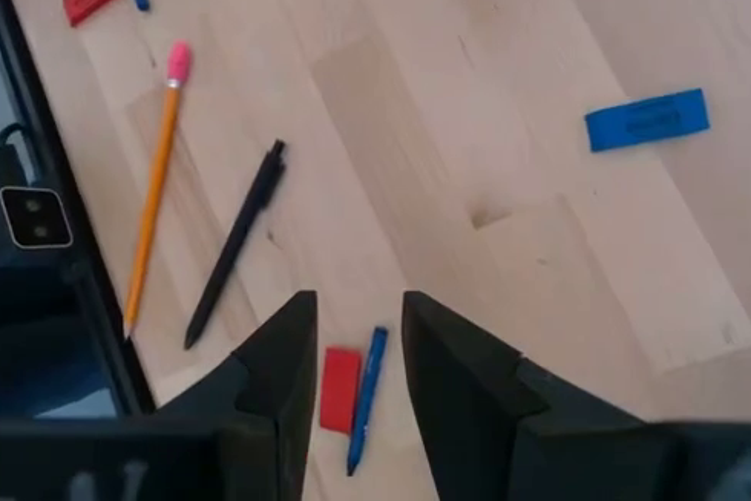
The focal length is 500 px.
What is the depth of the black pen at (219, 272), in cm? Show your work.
Physical size ≈ 14.3 cm
Edges: (184, 344), (284, 144)
Apparent size = sqrt((284 - 184)^2 + (344 - 144)^2) = 224 px
Distance from the camera = focal length * physical size / apparent size = 500 * 14.3 / 224 = 31.9 cm
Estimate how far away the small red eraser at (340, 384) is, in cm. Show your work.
Physical size ≈ 4.7 cm
Edges: (335, 429), (344, 349)
Apparent size = sqrt((344 - 335)^2 + (429 - 349)^2) = 81 px
Distance from the camera = focal length * physical size / apparent size = 500 * 4.7 / 81 = 29.0 cm
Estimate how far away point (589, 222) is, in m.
0.250
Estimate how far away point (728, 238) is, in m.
0.231
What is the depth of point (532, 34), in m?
0.261
